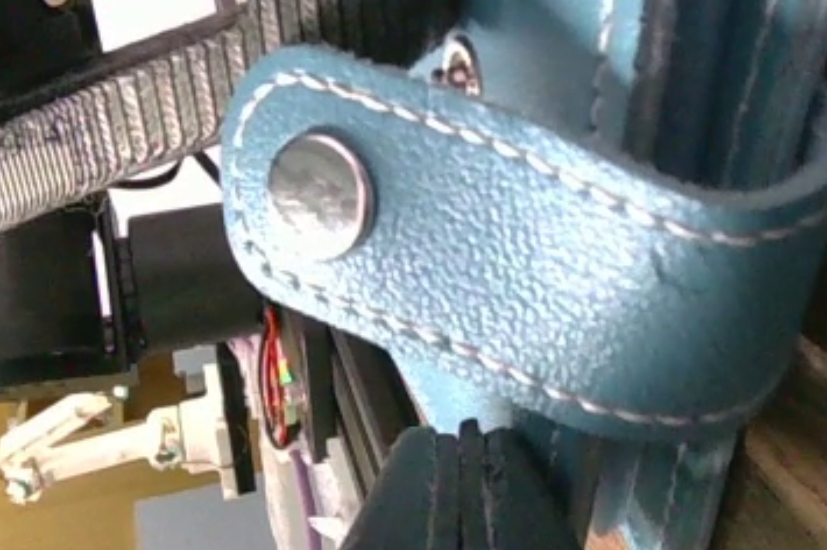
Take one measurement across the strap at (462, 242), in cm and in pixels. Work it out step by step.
Real span ≈ 4.5 cm
Edges: (228, 223), (813, 271)
Span in pixels = sqrt((813 - 228)^2 + (271 - 223)^2) = 587 px
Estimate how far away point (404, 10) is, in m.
0.076
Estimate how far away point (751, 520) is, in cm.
8.4
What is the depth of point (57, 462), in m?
1.332
